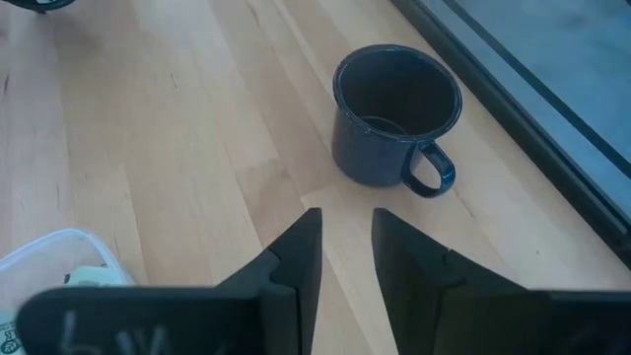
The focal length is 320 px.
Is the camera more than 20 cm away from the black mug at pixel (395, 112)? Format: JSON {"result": true}
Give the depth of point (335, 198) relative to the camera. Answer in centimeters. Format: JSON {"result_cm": 30.2}
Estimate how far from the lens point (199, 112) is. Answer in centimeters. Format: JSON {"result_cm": 33.9}
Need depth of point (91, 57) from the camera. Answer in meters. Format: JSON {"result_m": 0.367}
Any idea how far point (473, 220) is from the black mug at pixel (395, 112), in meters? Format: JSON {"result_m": 0.128}
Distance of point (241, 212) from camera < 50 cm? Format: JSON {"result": true}
